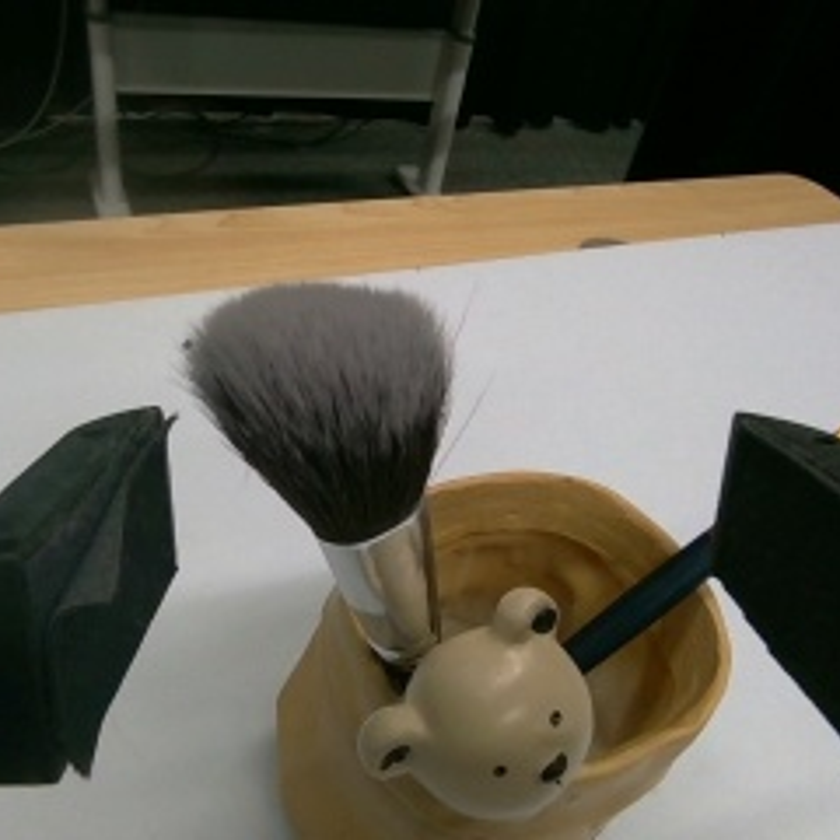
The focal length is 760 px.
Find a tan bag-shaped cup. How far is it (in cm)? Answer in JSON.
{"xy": [652, 526], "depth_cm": 16.5}
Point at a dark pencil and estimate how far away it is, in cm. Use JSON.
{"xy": [652, 596], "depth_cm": 15.1}
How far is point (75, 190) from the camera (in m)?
1.66
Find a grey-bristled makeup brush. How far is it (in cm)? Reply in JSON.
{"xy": [330, 400], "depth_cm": 6.6}
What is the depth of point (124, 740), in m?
0.19
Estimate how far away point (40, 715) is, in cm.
6.7
